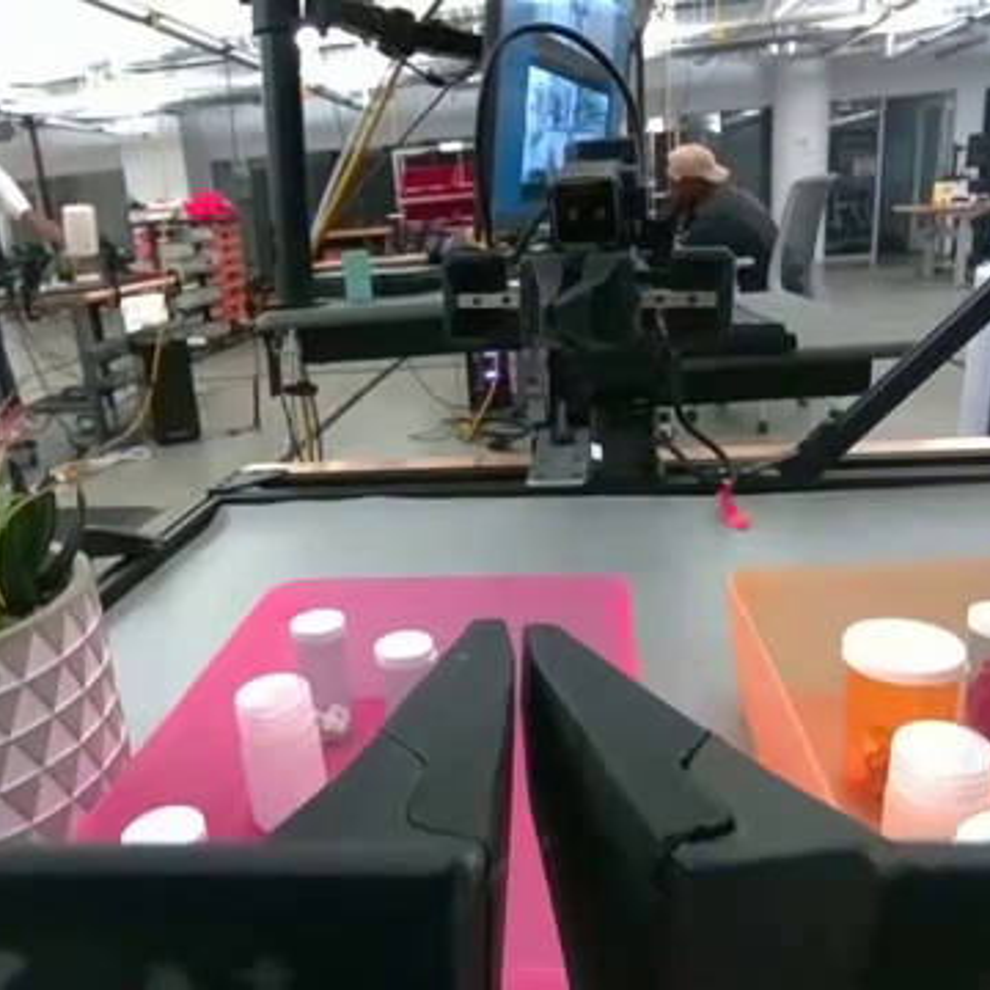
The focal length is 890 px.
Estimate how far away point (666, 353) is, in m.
0.766
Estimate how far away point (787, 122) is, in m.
3.819
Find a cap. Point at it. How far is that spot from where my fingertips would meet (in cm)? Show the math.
Where the fingertips would meet: at (519, 659), depth ~ 11.0 cm
Cap: at (903, 650), depth ~ 36.0 cm
Ahead = object depth - fingertip depth = 36.0 - 11.0 = 25.0 cm
Right of the fingertips ~ 17.9 cm
Down from the fingertips ~ 4.1 cm
Distance = sqrt(ahead**2 + right**2 + down**2) = sqrt(25.0**2 + 17.9**2 + 4.1**2) = 31.0 cm
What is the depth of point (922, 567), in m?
0.425
